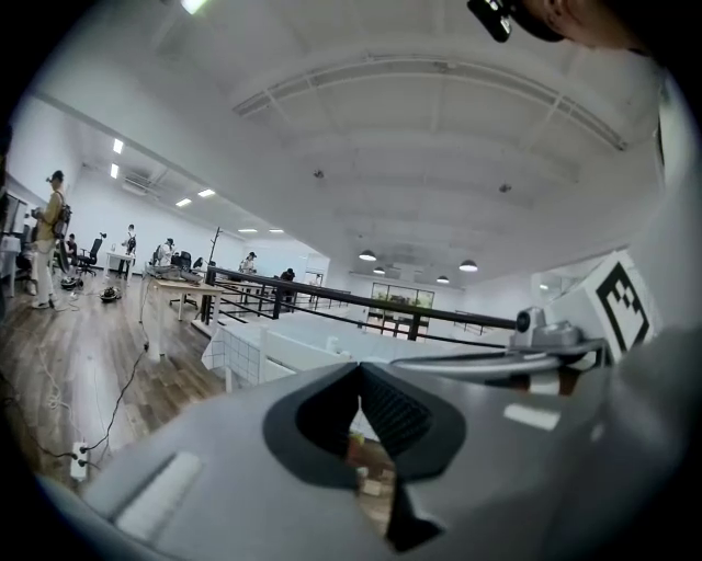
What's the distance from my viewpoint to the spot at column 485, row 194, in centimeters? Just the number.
268.4
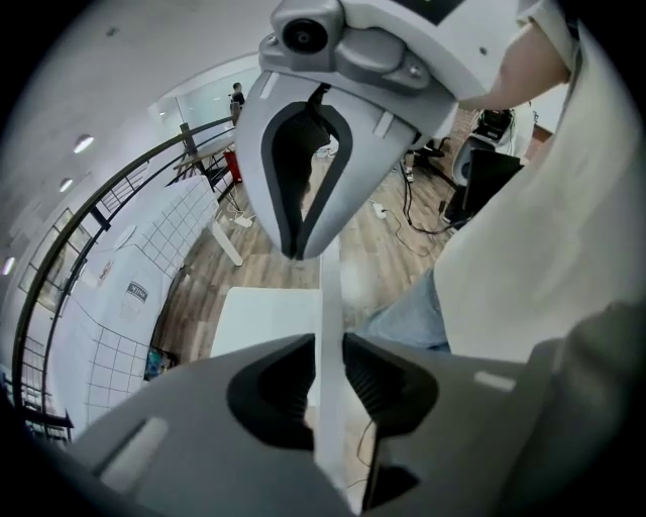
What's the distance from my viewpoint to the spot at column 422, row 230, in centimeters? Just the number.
131.8
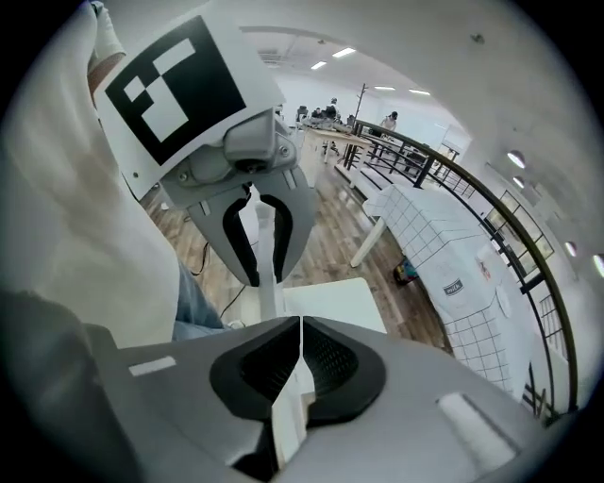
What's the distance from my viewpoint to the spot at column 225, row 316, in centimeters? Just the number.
80.3
